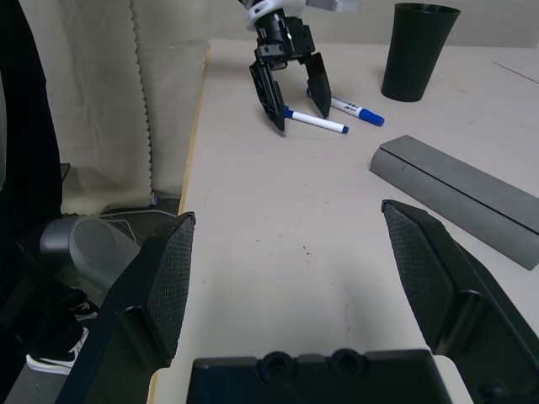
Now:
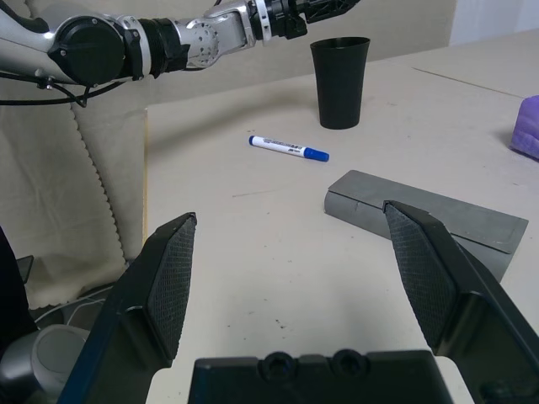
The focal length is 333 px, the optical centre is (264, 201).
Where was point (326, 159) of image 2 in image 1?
[380, 123]
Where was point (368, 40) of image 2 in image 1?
[458, 12]
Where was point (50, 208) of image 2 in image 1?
[95, 123]
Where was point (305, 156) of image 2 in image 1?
[359, 117]
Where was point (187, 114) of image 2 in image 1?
[248, 54]
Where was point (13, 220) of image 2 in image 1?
[59, 126]
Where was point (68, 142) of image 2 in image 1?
[124, 62]
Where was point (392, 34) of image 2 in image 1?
[475, 24]
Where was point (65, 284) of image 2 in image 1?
[93, 198]
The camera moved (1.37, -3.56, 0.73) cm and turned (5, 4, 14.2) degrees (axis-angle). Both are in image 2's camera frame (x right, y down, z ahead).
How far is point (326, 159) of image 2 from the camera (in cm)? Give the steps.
Same point in image 1: (380, 123)
Lens distortion: small
Without the rotation = (380, 123) rotated by (-5, -4, -14.2) degrees = (335, 132)
Disparity in y = 132 - 159 = -27 px
Pixels from centre = 132 - 201 = -69 px
Depth = (focal length · move down - pixels from centre · move ahead) / disparity = (333 · (-3.56) - (-69) · 0.73) / (-27) = (-1185.48 - (-50.37)) / (-27) = -1135.11 / (-27) = 42.0 cm
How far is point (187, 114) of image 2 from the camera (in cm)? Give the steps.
Same point in image 1: (248, 54)
Lens distortion: small
Without the rotation = (248, 54) rotated by (-5, -4, -14.2) degrees = (194, 97)
Disparity in y = 97 - 114 = -17 px
Pixels from centre = 97 - 201 = -104 px
Depth = (focal length · move down - pixels from centre · move ahead) / disparity = (333 · (-3.56) - (-104) · 0.73) / (-17) = (-1185.48 - (-75.92)) / (-17) = -1109.56 / (-17) = 65.3 cm
